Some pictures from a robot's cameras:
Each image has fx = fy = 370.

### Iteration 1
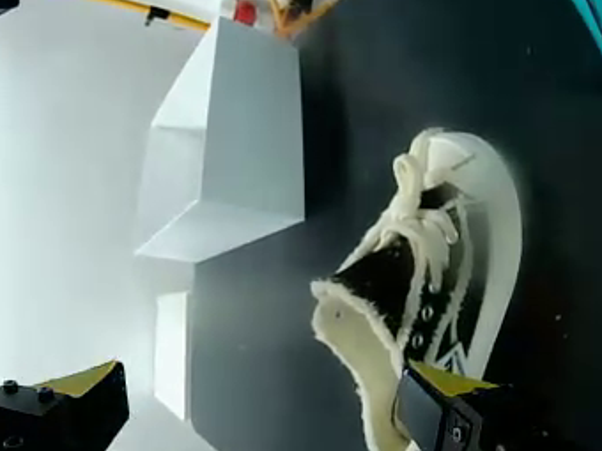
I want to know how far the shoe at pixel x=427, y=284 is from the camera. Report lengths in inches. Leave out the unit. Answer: 8.5
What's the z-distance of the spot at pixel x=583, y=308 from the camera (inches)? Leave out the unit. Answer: 7.5

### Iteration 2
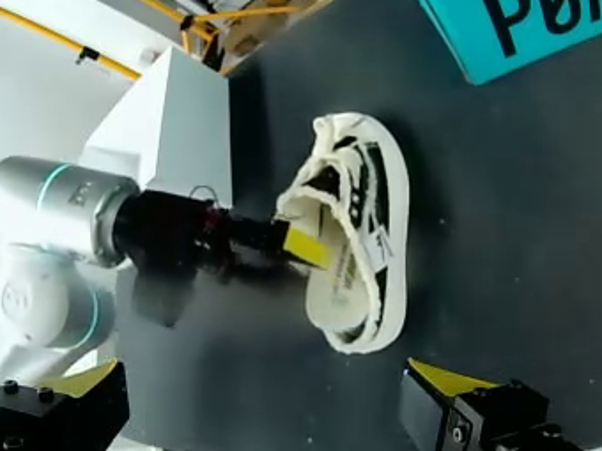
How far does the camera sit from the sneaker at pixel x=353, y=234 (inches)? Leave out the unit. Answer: 12.5
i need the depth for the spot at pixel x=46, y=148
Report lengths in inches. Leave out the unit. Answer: 57.4

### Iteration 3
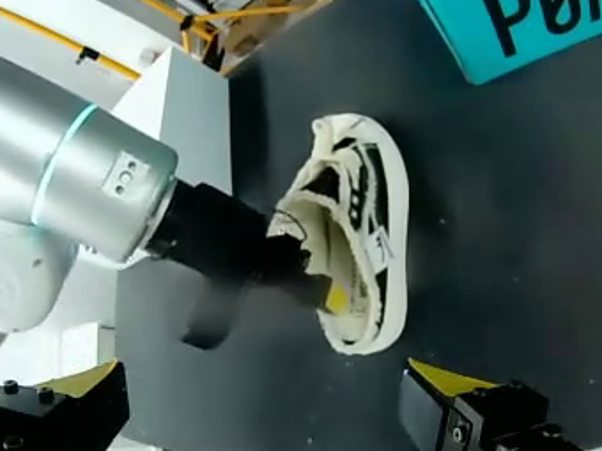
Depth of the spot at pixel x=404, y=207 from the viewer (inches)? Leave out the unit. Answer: 14.9
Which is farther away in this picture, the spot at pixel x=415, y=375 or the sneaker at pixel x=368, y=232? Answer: sneaker at pixel x=368, y=232
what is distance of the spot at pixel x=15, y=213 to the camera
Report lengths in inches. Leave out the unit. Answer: 7.9

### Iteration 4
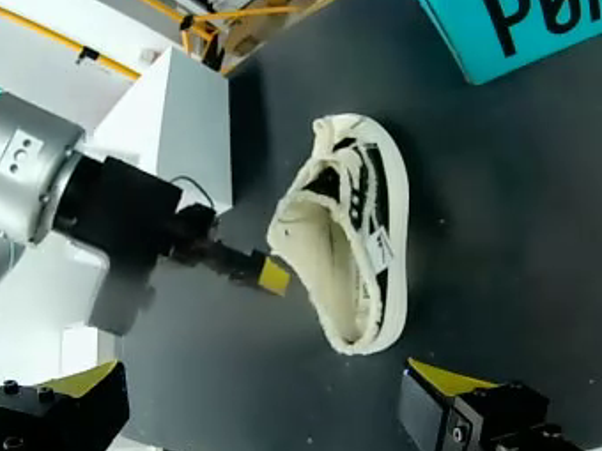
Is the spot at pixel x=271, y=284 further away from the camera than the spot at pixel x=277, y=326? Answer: no
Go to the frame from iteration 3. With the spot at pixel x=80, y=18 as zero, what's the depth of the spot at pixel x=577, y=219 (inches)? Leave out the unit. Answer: -55.2
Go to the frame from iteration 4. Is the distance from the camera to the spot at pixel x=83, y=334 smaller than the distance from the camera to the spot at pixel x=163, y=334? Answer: no

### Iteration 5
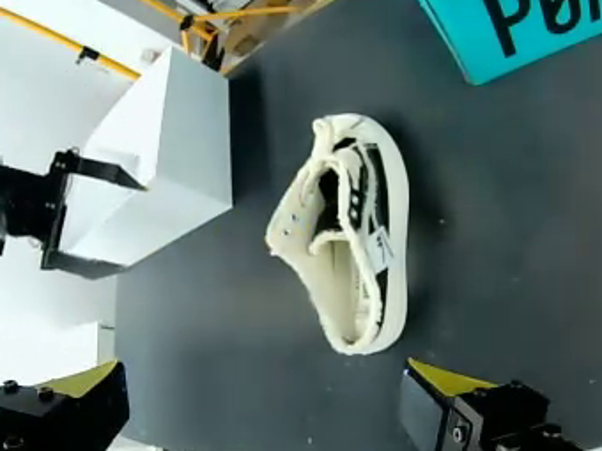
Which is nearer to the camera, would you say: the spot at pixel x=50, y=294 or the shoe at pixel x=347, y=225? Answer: shoe at pixel x=347, y=225
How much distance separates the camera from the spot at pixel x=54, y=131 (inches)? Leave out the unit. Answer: 59.1
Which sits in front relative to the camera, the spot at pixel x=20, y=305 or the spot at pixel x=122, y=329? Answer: spot at pixel x=122, y=329
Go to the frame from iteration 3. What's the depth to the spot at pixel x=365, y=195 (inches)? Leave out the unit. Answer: 13.8

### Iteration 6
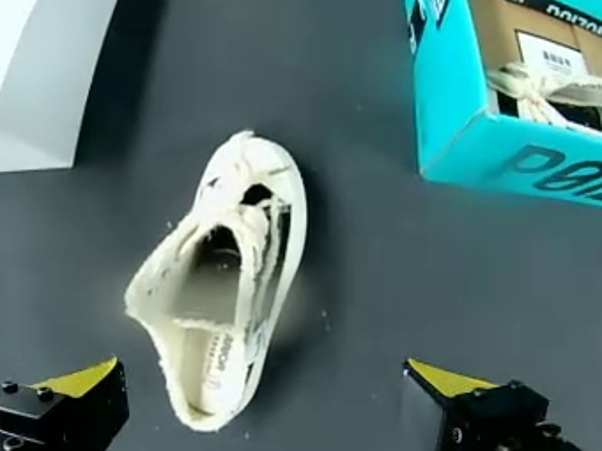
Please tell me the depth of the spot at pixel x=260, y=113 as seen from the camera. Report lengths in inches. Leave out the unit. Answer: 14.5
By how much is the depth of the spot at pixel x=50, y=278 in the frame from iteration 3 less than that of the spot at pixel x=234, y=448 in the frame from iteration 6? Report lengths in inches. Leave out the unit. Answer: 3.4
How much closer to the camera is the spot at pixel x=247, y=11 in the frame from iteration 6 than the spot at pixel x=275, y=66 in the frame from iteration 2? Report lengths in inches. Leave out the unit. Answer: 8.4
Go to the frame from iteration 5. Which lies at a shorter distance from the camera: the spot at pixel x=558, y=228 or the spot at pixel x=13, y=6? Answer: spot at pixel x=558, y=228
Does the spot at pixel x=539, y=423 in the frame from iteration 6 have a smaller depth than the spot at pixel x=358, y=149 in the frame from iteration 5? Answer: yes
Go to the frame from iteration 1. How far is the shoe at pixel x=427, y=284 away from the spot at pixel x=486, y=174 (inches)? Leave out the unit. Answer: 3.5
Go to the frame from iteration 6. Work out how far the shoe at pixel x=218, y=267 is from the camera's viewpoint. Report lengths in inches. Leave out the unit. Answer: 12.1
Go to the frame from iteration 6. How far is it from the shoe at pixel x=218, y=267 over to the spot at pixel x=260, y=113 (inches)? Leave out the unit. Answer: 6.5
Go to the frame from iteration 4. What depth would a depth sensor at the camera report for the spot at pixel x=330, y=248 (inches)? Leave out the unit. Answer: 14.9
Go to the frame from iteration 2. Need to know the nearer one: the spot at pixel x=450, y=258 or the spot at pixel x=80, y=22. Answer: spot at pixel x=450, y=258
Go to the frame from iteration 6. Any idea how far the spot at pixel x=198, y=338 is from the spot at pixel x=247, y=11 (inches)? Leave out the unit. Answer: 14.4
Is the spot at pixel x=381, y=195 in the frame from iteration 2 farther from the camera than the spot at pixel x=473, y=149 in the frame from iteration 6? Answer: yes
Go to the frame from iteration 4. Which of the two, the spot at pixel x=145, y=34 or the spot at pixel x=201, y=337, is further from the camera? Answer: spot at pixel x=145, y=34
